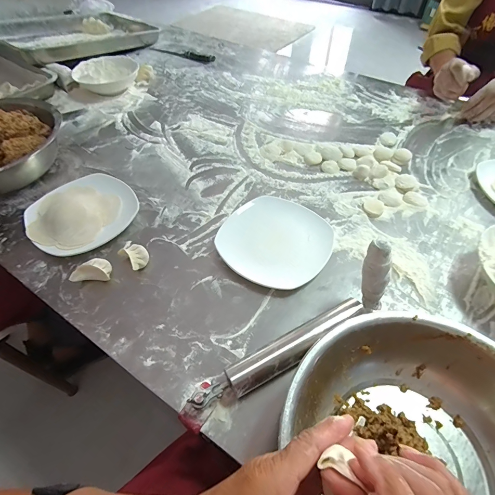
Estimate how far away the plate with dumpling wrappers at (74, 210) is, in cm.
56.6
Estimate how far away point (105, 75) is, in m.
0.90
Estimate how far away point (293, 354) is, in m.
0.39
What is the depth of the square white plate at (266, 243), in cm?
52.9
